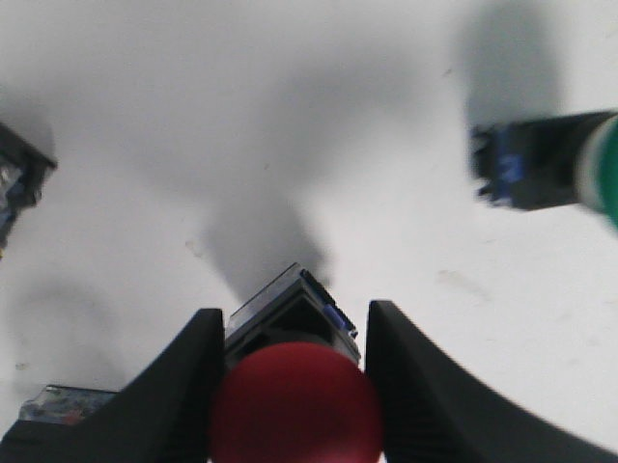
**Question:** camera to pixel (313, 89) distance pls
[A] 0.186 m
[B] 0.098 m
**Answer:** [A]

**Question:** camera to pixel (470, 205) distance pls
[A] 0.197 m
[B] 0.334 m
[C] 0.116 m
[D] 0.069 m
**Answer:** [A]

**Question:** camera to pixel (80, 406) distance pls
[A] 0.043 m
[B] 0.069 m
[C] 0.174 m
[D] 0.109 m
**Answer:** [C]

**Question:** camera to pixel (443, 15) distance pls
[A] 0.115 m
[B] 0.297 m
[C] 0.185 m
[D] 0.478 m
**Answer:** [C]

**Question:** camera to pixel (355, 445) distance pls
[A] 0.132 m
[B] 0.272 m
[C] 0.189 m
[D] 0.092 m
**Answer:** [D]

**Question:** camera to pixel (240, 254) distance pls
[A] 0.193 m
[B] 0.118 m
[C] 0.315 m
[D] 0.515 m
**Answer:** [A]

